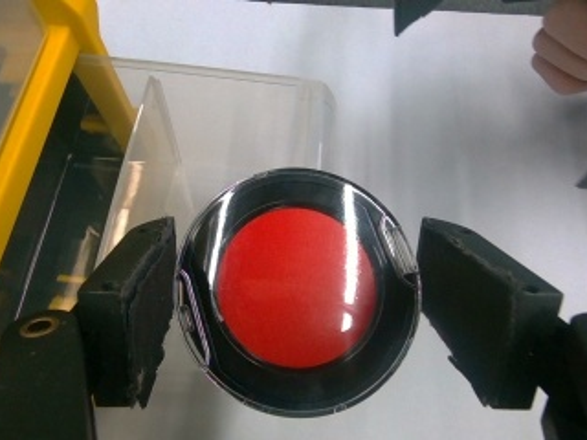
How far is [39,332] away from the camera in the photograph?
0.060 m

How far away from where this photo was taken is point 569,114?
11.75 inches

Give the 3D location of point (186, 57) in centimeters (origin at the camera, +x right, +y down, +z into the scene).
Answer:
(-8.2, -12.3, 29.6)

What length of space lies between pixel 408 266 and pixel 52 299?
203mm

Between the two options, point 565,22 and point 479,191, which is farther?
point 479,191

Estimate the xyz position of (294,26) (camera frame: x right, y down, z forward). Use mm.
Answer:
(0, -153, 314)

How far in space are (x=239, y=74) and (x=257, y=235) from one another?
108 millimetres

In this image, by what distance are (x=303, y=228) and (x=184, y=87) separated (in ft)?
0.386

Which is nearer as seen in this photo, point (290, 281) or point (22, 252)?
point (290, 281)

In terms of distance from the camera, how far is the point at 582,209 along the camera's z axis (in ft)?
0.888

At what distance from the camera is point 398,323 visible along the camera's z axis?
0.083 meters

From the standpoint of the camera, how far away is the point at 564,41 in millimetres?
208

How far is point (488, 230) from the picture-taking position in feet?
0.854

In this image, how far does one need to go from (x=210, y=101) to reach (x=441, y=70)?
0.202 meters

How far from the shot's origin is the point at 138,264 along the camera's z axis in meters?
0.074

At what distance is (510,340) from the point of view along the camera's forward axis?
0.234 ft

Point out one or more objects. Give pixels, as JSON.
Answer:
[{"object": "clear plastic drawer", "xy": [241, 129]}]

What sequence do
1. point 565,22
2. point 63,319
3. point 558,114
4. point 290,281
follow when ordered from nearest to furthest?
point 63,319 < point 290,281 < point 565,22 < point 558,114
